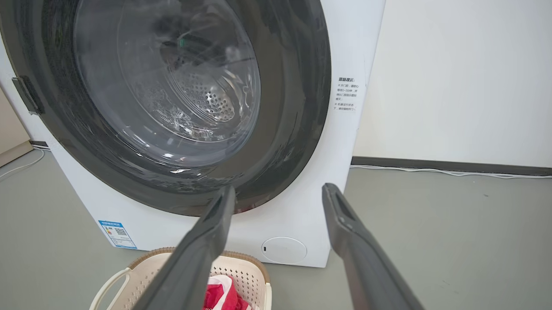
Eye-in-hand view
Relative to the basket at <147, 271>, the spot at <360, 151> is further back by 40 cm.
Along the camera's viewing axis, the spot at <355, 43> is 29 cm out.
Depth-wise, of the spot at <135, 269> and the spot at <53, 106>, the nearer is the spot at <53, 106>.
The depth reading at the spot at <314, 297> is 50 cm.
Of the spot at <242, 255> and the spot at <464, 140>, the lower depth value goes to the spot at <242, 255>.
